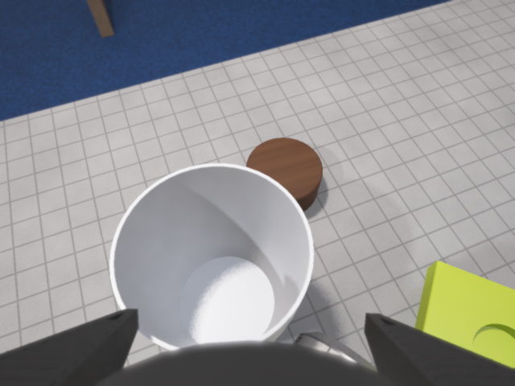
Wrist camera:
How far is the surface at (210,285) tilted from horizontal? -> 0°
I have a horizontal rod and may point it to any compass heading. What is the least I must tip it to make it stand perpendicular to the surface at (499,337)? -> 90°
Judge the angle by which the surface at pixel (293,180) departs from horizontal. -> 0°
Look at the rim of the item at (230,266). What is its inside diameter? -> 7 centimetres
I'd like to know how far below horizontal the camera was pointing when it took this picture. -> 60°
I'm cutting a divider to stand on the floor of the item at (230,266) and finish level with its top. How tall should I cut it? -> 8 centimetres
